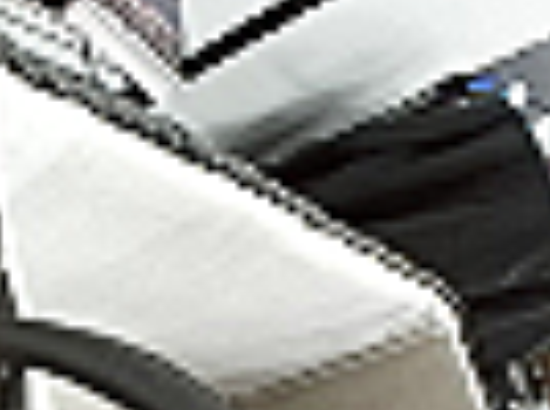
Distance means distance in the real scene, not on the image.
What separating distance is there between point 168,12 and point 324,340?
525 millimetres

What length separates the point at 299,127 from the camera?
193.2 cm

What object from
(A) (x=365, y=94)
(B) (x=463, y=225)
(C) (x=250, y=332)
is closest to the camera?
(C) (x=250, y=332)

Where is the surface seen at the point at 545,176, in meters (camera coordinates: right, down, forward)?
(0.482, -0.047, 1.452)

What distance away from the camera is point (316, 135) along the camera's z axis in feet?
6.56

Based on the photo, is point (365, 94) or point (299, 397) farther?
point (365, 94)

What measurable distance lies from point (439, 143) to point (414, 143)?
4.9 cm

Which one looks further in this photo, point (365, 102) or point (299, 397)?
point (365, 102)

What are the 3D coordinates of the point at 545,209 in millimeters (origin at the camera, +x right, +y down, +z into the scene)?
(478, 13, 1432)

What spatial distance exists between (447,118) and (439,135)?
0.121ft

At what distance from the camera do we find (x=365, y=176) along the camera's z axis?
1.62 m

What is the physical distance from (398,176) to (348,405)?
1.19 meters

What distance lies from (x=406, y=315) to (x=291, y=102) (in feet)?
4.67

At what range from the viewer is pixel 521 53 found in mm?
1891

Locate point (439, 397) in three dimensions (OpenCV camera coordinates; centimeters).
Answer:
(8.8, 10.6, 41.4)

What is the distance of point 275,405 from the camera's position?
17.42 inches

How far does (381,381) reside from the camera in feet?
1.40

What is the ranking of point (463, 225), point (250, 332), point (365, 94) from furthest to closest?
point (365, 94) > point (463, 225) > point (250, 332)

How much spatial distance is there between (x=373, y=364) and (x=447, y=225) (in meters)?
1.10

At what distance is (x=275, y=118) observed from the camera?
1.86 metres

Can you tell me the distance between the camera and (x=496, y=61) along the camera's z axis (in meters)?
1.89

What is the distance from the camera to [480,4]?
1637 mm
